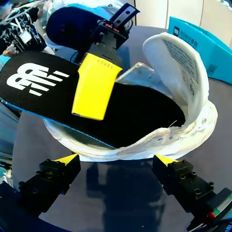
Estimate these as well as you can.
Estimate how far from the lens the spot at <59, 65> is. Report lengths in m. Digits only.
0.066

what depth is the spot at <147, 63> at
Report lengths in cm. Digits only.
27.5

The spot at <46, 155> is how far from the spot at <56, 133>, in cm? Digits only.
15.3

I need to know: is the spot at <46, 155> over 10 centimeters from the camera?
Yes.

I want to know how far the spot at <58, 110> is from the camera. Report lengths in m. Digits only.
0.063

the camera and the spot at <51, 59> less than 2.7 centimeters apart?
No.

